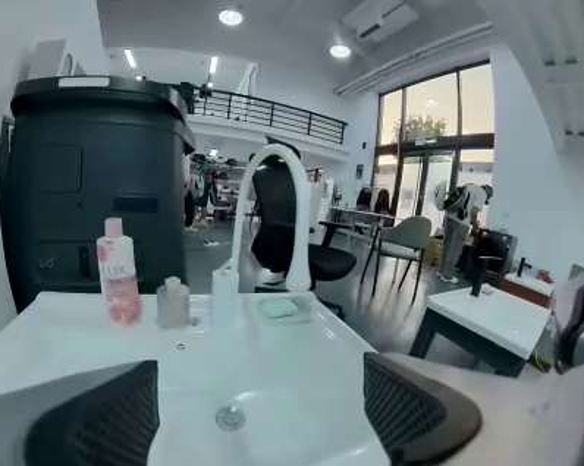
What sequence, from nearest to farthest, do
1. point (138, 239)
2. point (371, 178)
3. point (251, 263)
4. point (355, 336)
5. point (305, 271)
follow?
point (305, 271) → point (355, 336) → point (138, 239) → point (251, 263) → point (371, 178)

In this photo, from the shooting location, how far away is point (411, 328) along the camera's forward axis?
1532 millimetres

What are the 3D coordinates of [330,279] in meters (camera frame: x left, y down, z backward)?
(-0.212, 0.246, -1.179)

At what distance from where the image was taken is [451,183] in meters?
4.46

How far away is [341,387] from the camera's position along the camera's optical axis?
0.35m

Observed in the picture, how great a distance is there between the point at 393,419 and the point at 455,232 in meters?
3.54

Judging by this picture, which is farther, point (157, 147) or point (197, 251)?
point (197, 251)

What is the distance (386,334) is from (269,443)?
1347 mm

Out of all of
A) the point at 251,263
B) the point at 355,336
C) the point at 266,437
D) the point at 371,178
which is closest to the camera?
the point at 266,437

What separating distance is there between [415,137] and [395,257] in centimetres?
468.0

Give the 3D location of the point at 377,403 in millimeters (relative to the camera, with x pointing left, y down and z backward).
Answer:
(-36, 64, -70)

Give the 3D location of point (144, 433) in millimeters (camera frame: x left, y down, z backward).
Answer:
(51, 72, -50)

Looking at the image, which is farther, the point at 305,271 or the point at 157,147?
the point at 157,147

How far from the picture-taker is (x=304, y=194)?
9.93 inches

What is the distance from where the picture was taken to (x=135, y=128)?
471 millimetres

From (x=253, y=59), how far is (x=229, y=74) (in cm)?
70.1

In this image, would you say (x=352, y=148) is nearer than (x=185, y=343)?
No

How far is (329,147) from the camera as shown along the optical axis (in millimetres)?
6591

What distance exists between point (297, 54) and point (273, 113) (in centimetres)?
172.3

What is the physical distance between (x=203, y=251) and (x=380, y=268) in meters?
2.40

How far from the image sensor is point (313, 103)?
234.72 inches

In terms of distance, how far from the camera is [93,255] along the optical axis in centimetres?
43.7

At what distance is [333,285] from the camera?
7.209ft
